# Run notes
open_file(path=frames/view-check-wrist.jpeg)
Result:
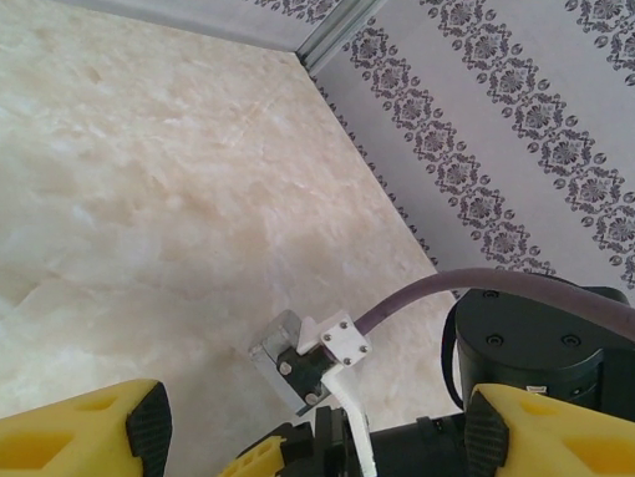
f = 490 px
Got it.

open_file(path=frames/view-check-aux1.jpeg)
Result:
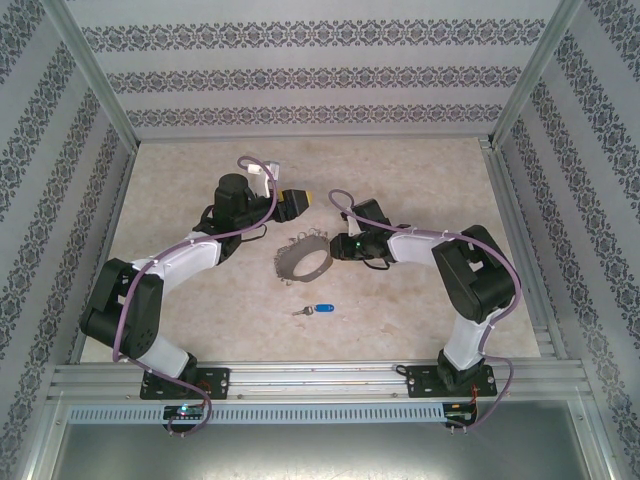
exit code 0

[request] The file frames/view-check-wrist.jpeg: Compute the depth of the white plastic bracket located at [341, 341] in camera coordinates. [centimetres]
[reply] 21.5cm
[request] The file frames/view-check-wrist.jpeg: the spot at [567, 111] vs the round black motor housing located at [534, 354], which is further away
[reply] the spot at [567, 111]
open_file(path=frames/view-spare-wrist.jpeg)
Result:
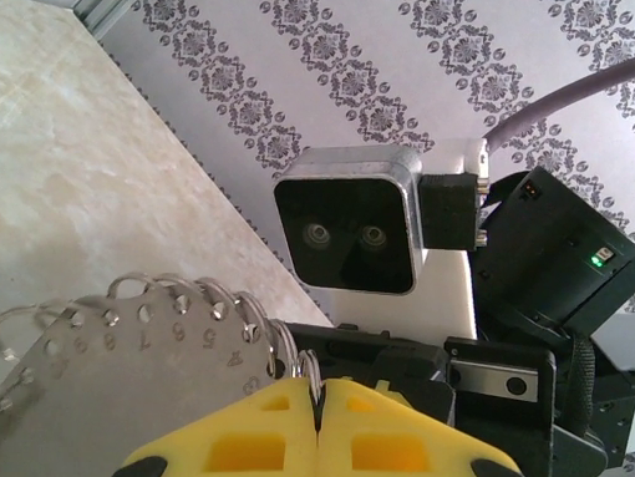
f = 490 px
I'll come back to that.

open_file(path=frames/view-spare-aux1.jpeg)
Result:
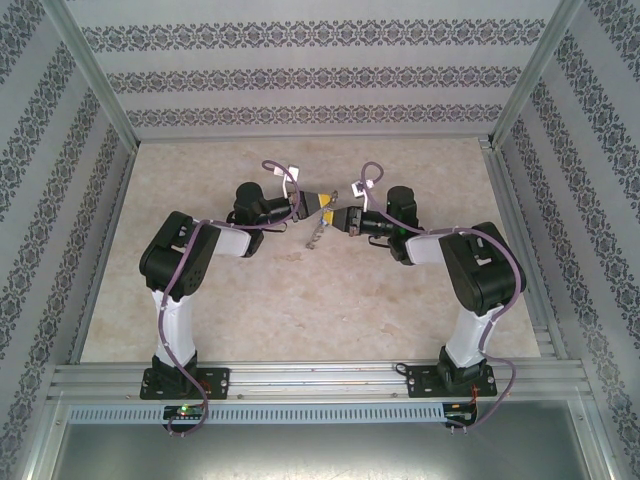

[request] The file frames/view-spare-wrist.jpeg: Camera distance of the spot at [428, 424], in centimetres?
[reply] 7.4cm
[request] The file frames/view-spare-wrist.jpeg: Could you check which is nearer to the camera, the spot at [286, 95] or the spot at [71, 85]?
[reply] the spot at [71, 85]
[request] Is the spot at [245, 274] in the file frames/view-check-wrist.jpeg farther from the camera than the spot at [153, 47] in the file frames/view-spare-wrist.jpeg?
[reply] no
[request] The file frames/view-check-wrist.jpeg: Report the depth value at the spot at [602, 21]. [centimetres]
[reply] 58.7cm
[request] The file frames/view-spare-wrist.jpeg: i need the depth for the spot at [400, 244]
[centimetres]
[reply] 14.5cm
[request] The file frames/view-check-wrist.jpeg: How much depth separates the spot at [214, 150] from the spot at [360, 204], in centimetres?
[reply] 14.7cm
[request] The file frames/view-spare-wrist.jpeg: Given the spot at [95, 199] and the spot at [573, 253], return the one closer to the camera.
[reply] the spot at [573, 253]
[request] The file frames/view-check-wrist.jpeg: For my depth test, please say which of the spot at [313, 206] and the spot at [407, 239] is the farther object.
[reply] the spot at [407, 239]
